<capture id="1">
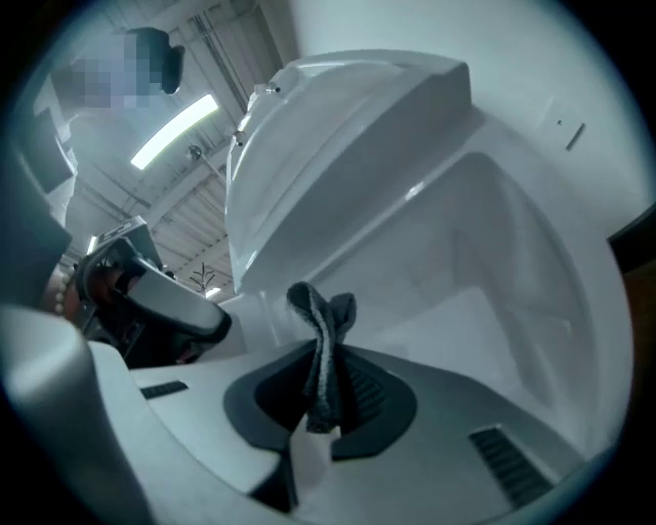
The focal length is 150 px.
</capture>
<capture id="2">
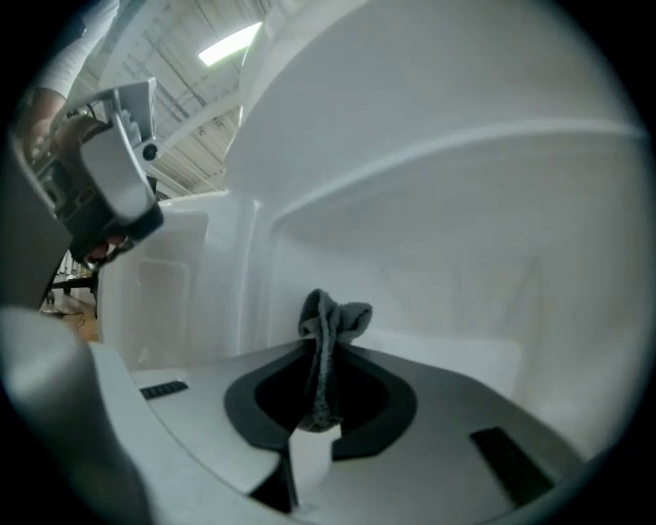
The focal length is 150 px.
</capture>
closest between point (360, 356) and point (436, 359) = Point (360, 356).
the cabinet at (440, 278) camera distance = 6.6 inches.
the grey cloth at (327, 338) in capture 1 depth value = 3.8 inches.
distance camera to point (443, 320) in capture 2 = 6.1 inches.
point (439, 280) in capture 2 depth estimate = 6.6 inches.
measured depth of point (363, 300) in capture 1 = 11.4 inches.
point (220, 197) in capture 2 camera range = 4.5 inches.
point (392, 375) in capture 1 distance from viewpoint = 2.4 inches.
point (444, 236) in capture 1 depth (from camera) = 8.5 inches.
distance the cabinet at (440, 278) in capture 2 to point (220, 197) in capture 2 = 9.8 inches.
